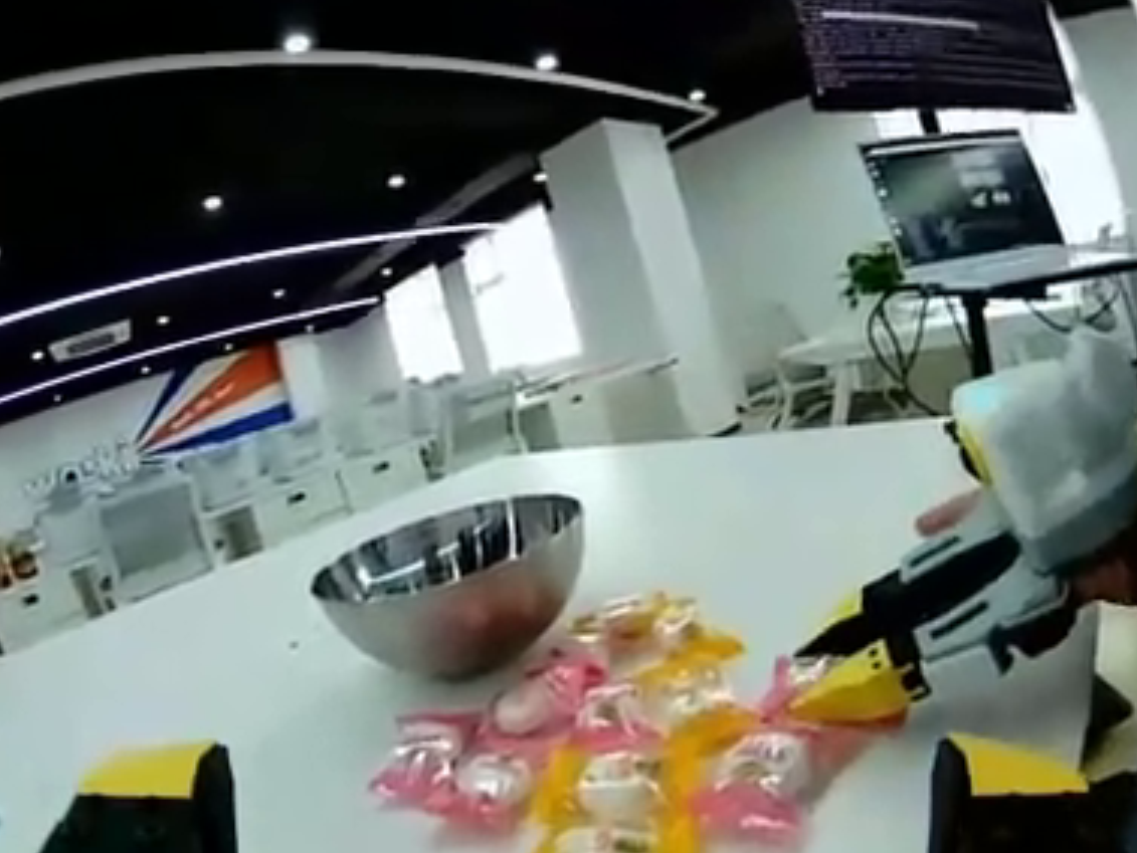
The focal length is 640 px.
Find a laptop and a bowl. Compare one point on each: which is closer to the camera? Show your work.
Laptop: pixel (966, 203), depth ≈ 84.8 cm
Bowl: pixel (450, 595), depth ≈ 35.0 cm
Comparison: 35.0 < 84.8
Closer to the camera: bowl
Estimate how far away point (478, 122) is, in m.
4.167
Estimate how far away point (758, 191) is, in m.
4.955
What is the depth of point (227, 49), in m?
2.129
